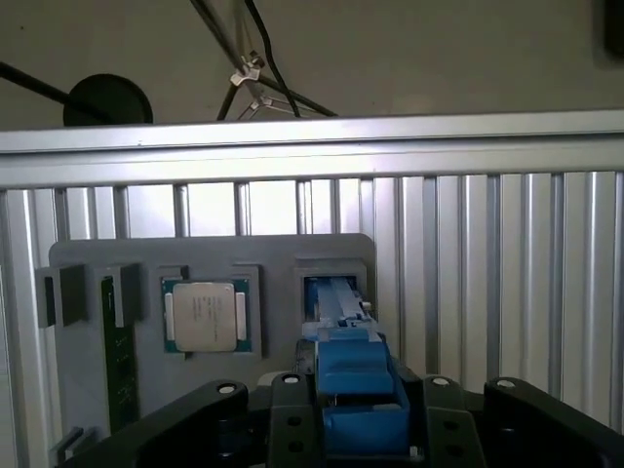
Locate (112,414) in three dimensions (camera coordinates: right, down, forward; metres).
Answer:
(-0.117, 0.103, 0.225)

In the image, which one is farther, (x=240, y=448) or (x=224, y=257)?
(x=224, y=257)

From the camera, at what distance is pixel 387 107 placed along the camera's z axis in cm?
105.6

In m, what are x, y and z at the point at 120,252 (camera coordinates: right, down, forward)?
(-0.122, 0.008, 0.246)

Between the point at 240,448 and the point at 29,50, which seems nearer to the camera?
the point at 240,448

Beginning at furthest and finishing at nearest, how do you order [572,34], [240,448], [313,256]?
[572,34] > [313,256] > [240,448]

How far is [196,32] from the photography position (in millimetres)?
1078

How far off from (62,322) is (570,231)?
32.7 centimetres

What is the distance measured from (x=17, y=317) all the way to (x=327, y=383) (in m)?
0.25

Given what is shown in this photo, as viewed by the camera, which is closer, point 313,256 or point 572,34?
point 313,256

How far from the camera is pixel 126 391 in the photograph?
23.6 cm

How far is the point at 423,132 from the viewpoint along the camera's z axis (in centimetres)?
25.5

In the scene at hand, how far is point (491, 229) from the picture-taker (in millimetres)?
256

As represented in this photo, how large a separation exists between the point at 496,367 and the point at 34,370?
307mm

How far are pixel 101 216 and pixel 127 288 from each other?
58mm

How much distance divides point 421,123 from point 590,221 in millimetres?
131

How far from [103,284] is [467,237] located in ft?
0.75

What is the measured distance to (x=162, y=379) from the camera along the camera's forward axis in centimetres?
24.5

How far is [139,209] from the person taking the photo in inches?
10.03

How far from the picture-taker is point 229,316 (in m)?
0.23

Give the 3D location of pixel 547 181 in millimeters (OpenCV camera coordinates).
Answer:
(157, -38, 255)

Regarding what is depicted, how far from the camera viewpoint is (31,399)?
9.96 inches

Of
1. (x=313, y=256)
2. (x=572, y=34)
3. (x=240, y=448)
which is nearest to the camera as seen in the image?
(x=240, y=448)
